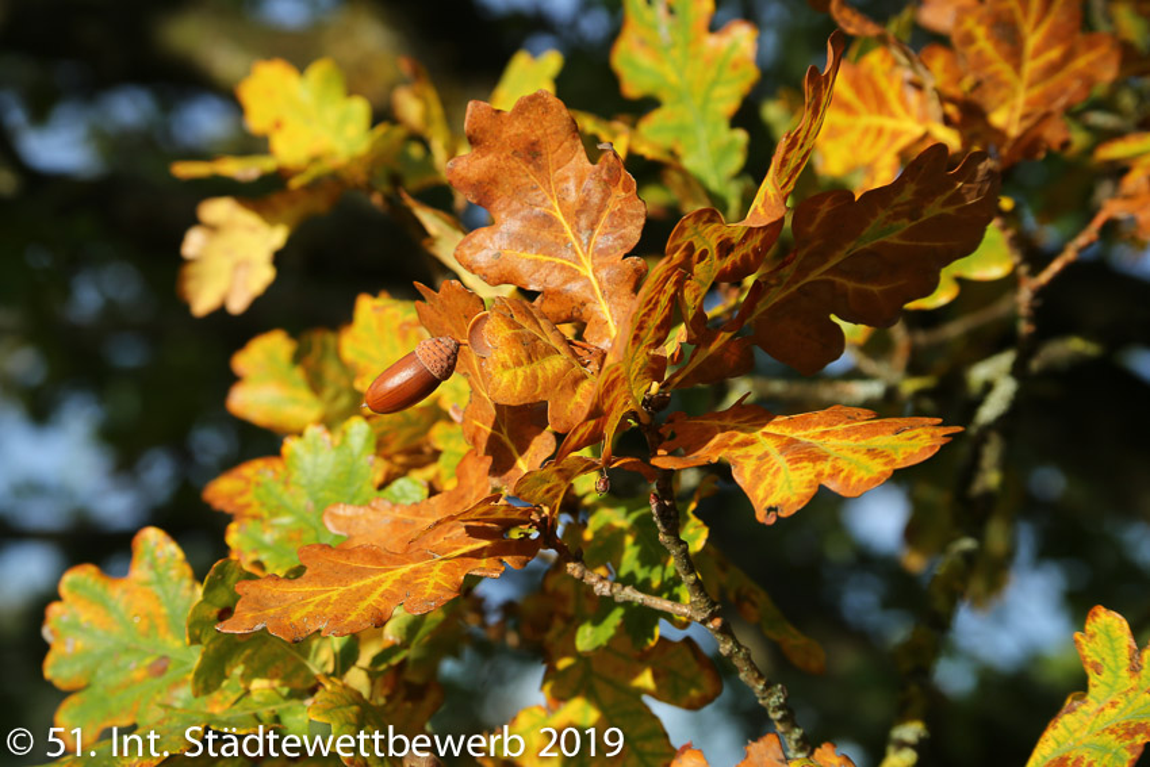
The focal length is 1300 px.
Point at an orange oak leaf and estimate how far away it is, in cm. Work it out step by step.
Location: (382, 578)
Edges: (217, 626), (536, 540)
Apparent size = √((536 - 217)² + (626 - 540)²) = 330 px
Real size ≈ 8.0 cm
Distance = focal length · real size / apparent size = 1300 · 8.0 / 330 = 31.5 cm
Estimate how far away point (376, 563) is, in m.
0.319
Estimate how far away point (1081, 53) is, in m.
0.413
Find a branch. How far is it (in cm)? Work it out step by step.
Location: (709, 606)
Edges: (644, 401), (796, 758)
Apparent size = √((796 - 644)² + (758 - 401)²) = 388 px
Real size ≈ 9.8 cm
Distance = focal length · real size / apparent size = 1300 · 9.8 / 388 = 32.8 cm
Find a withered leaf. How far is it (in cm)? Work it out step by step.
Location: (551, 215)
Edges: (480, 102), (616, 332)
Apparent size = √((616 - 480)² + (332 - 102)²) = 267 px
Real size ≈ 6.6 cm
Distance = focal length · real size / apparent size = 1300 · 6.6 / 267 = 32.1 cm
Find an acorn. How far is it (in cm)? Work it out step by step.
Location: (413, 376)
Edges: (370, 407), (457, 342)
Apparent size = √((457 - 370)² + (407 - 342)²) = 109 px
Real size ≈ 2.7 cm
Distance = focal length · real size / apparent size = 1300 · 2.7 / 109 = 32.2 cm
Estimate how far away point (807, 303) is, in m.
0.333
